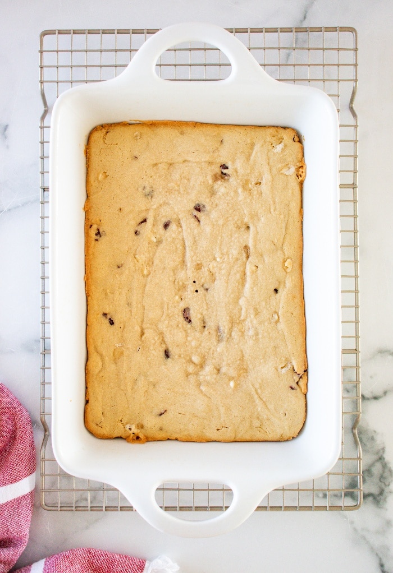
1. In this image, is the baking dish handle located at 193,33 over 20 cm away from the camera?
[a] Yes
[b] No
[a] Yes
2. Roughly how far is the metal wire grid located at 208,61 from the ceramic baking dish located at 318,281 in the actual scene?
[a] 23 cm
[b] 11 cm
[a] 23 cm
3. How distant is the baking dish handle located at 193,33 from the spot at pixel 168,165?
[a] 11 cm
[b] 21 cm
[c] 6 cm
[a] 11 cm
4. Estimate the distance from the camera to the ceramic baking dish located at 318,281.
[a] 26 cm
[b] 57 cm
[b] 57 cm
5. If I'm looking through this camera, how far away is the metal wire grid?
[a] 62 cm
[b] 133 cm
[a] 62 cm
